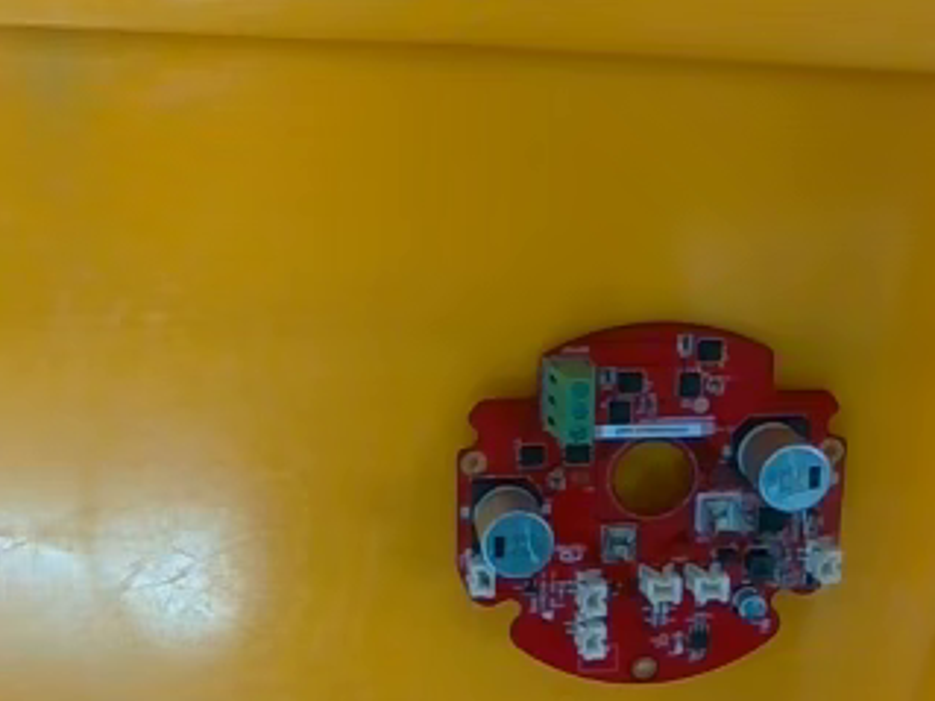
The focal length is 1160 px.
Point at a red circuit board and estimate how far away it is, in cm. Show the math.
Pixel: (684, 420)
Edge pixels: (458, 503), (839, 503)
Apparent size = 839 - 458 = 381 px
Actual size ≈ 9.0 cm
Depth = focal length * actual size / apparent size = 1160 * 9.0 / 381 = 27.4 cm
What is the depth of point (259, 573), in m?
0.285
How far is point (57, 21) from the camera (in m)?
0.174
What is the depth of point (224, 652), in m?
0.294
